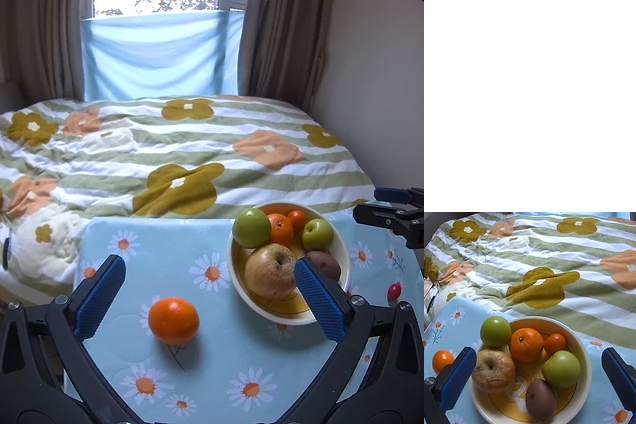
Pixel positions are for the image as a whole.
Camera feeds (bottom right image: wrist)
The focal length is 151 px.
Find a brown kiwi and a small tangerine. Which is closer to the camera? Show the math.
Brown kiwi: at (541, 400), depth ≈ 17.1 cm
Small tangerine: at (555, 344), depth ≈ 22.6 cm
Depths: 17.1 < 22.6
Closer: brown kiwi
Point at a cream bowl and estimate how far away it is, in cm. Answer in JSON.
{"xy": [582, 360], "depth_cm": 20.5}
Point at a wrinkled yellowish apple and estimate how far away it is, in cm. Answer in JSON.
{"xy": [493, 371], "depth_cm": 19.4}
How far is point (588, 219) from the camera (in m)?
0.840
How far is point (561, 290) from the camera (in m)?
0.548
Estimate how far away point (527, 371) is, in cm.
23.9
